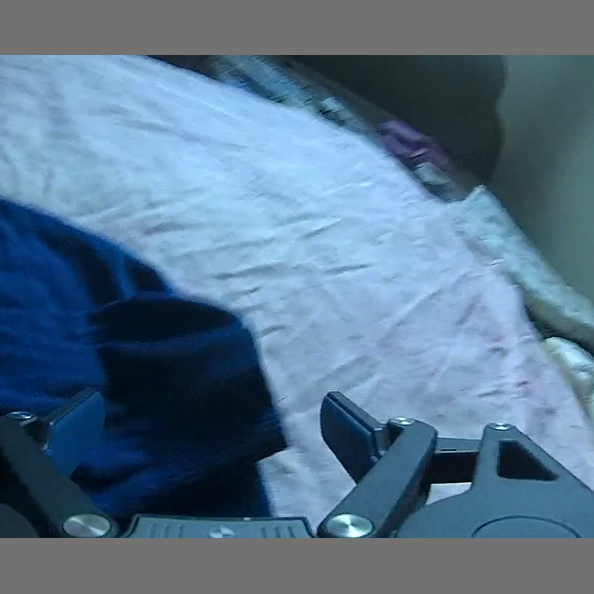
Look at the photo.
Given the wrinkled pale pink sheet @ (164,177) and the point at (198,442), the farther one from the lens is the wrinkled pale pink sheet @ (164,177).
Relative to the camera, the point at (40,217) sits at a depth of 22.0 cm.
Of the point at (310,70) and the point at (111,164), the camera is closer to the point at (111,164).
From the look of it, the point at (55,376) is 16.8 cm from the camera.
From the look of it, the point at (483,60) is 163.1 cm from the camera.
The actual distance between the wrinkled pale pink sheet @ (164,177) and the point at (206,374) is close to 21.3 cm.
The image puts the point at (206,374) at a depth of 18.7 cm.
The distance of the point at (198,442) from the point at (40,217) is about 15.6 cm.
